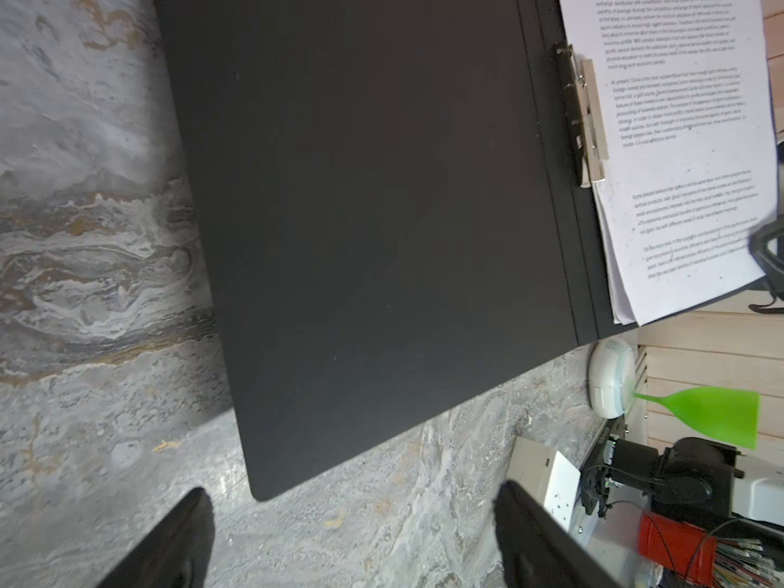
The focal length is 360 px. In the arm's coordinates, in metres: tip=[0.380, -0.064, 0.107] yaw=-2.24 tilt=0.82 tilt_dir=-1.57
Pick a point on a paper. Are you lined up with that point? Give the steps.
Paper: pixel (663, 23)
Where the gripper would land if lowered vertically: (245, 437)
Gap right in the image ≈ 0.293 m
Gap up in the image ≈ 0.243 m
Image right, in the arm's axes = (cos(yaw), sin(yaw)) = (cos(-2.24), sin(-2.24)) = (-0.620, -0.784)
Image up, in the arm's axes = (-sin(yaw), cos(yaw)) = (0.784, -0.620)
Move = gap right × image right + gap up × image up = 0.293 × (-0.620, -0.784) + 0.243 × (0.784, -0.620) = (0.009, -0.380) m
New position = tip + move = (0.380, -0.064) + (0.009, -0.380) = (0.389, -0.444) m
Distance to move = √(0.009² + (-0.380)²) = 0.380 m
Lined up (within 0.02 m)? 0.380 ≥ 0.02, so no
